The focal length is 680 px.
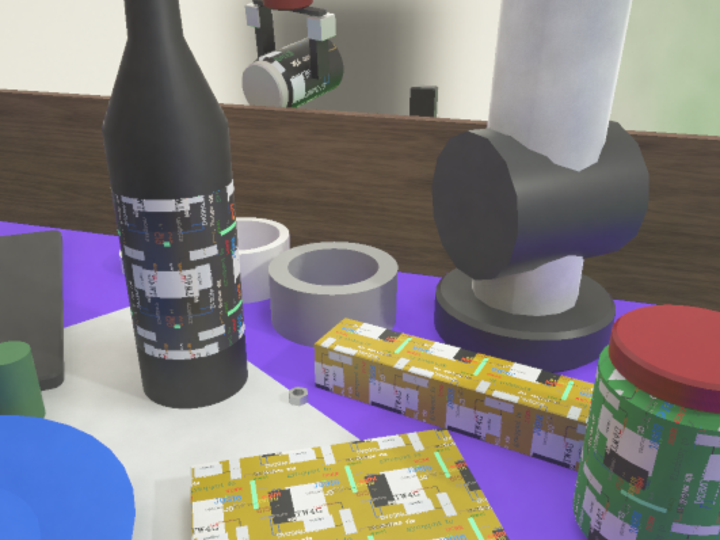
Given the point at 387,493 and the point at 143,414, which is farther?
the point at 143,414

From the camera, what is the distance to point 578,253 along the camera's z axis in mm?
507

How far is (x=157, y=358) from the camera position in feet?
1.490

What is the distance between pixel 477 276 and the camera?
50.9 cm

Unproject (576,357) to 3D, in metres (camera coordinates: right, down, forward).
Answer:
(0.161, 0.065, 0.507)

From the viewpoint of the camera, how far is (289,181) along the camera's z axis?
895 mm

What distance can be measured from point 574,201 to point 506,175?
0.054m

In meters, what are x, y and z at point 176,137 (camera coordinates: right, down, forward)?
(-0.105, -0.076, 0.394)

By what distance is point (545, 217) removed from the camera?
0.464 meters

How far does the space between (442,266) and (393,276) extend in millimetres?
336

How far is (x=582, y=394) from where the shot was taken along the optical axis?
16.62 inches

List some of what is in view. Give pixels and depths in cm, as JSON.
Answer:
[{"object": "jar", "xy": [681, 441], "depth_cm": 30.0}, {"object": "box", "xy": [457, 390], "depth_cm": 43.2}, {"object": "cylinder", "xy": [12, 380], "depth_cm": 43.0}]

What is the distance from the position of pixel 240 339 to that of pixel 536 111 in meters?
0.254

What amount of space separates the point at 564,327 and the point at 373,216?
41.4 cm

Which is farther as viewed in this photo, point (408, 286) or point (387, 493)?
point (408, 286)

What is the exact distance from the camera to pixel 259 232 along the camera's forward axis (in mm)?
671

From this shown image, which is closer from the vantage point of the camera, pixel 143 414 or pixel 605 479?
pixel 605 479

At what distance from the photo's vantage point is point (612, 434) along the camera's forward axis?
1.068ft
